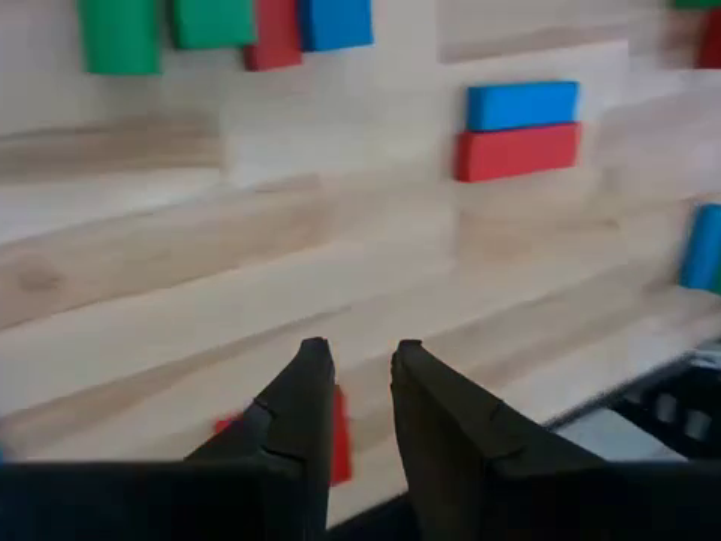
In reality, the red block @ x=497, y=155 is 1 in wide.
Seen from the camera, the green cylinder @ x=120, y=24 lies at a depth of 7 in.
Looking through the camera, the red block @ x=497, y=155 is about 12 in away.
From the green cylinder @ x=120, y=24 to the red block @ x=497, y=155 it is 8 in.
